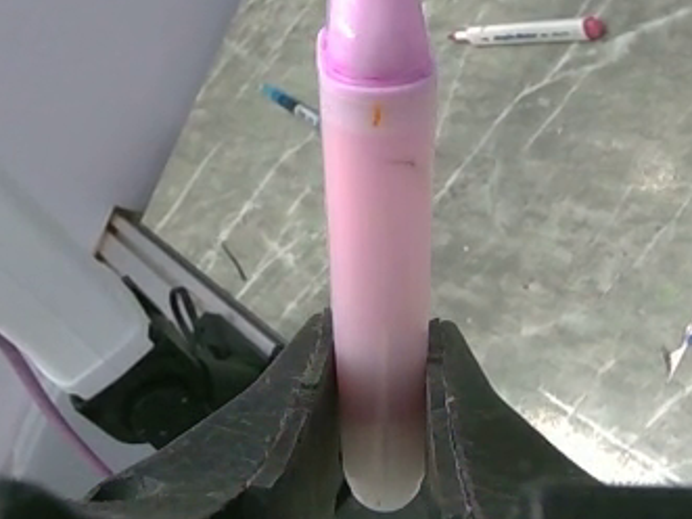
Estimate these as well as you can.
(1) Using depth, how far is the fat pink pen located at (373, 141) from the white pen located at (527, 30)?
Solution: around 42.7 cm
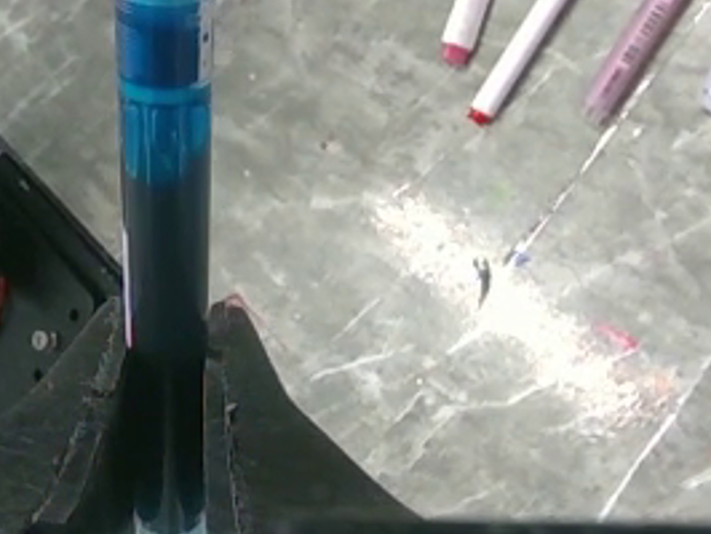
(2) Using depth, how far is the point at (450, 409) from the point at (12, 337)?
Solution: around 24.5 cm
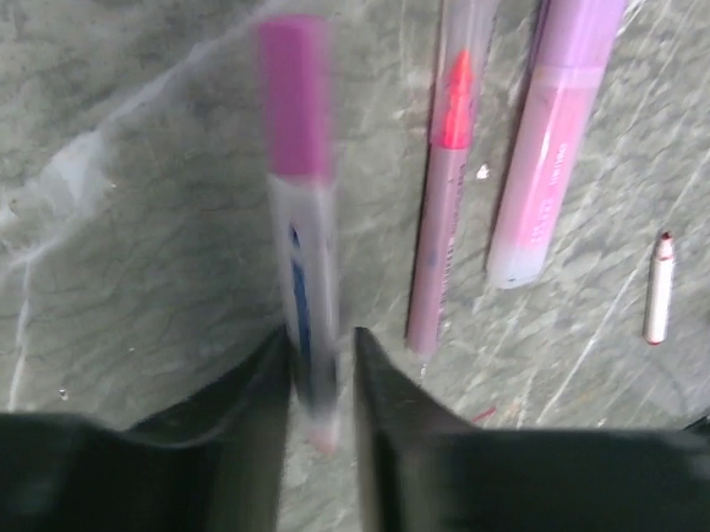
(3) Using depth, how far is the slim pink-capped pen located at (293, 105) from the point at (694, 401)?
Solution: around 46.9 cm
